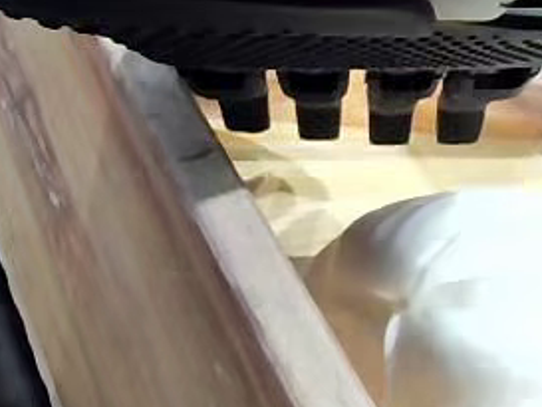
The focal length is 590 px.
What is the true 3D distance from point (120, 177) to point (265, 290)? Answer: roughly 41 mm
Of point (181, 84) and point (265, 290), which one is farther from the camera? Answer: point (181, 84)
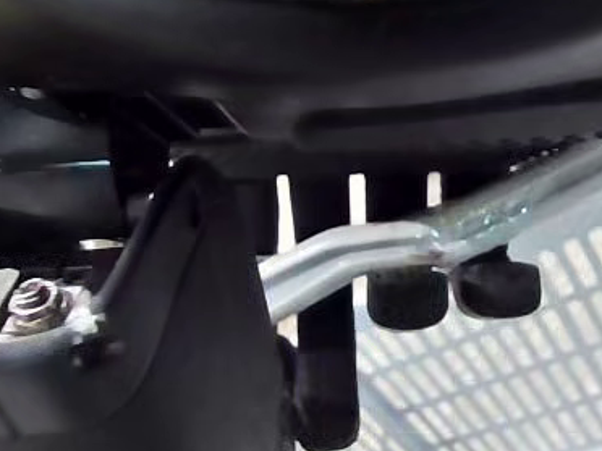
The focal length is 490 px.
What is the true 3D distance from point (220, 304) to point (206, 338)? Answer: roughly 5 mm
Of point (288, 290) and point (18, 186), which one is farther from the camera? Answer: point (288, 290)
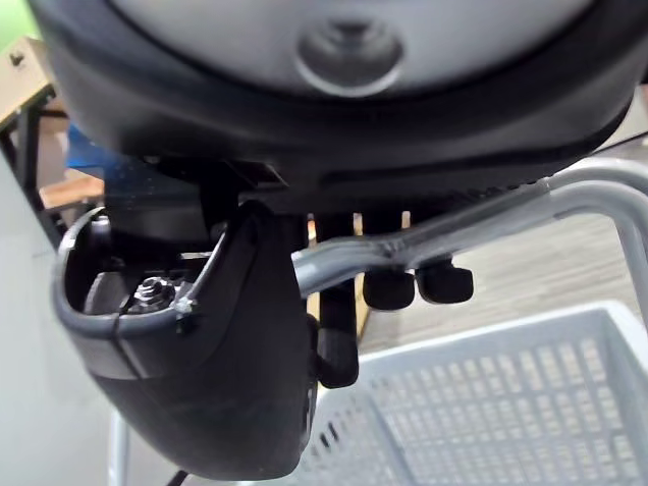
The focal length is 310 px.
What is the true 3D distance from point (136, 232) to point (273, 465)? Answer: roughly 69 mm
Of point (273, 465) and point (136, 232), which one is farther from the camera? Answer: point (273, 465)
